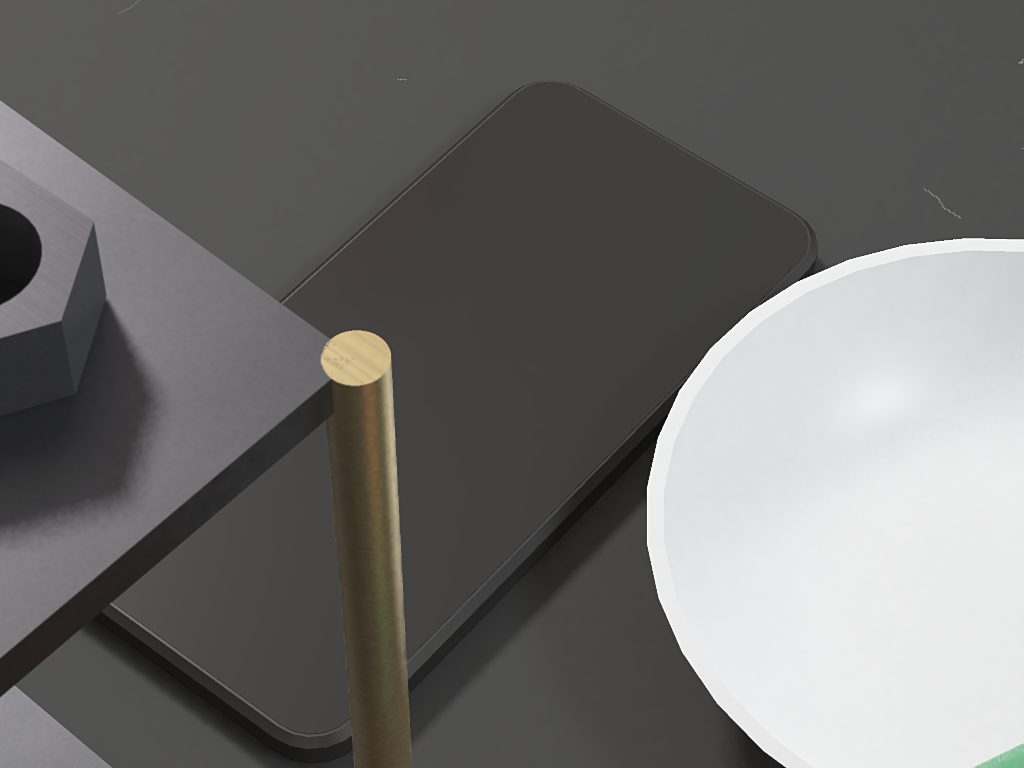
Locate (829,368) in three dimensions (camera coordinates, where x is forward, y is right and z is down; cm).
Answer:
(53.8, 5.9, -0.3)

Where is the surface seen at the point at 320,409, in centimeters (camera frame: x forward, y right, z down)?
(33.3, -2.2, 0.3)

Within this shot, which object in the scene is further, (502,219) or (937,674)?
(502,219)

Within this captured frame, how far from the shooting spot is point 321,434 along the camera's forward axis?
1.762 feet

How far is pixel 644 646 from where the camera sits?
0.518 meters

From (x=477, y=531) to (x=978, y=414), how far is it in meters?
0.098

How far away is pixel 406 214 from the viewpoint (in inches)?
22.47

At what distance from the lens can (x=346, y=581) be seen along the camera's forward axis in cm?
36.4

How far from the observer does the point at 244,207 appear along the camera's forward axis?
58.3 centimetres

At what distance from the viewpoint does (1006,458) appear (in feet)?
1.769

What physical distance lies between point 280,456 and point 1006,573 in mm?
226

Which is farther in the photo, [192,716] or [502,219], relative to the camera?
[502,219]

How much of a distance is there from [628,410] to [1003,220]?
95 millimetres

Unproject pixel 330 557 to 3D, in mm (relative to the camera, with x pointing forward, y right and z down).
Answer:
(520, -33, 31)

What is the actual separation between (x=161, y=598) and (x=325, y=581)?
0.029 meters

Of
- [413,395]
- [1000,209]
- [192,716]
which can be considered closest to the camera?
[192,716]

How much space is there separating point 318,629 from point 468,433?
0.167 ft

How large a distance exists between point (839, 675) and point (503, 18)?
17.8cm

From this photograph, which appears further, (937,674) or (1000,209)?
(1000,209)

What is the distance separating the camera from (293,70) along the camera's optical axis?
60.6 cm

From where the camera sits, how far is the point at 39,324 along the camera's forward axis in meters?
0.318

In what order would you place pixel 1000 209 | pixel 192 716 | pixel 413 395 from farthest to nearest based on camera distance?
pixel 1000 209
pixel 413 395
pixel 192 716

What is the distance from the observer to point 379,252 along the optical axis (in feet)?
1.852
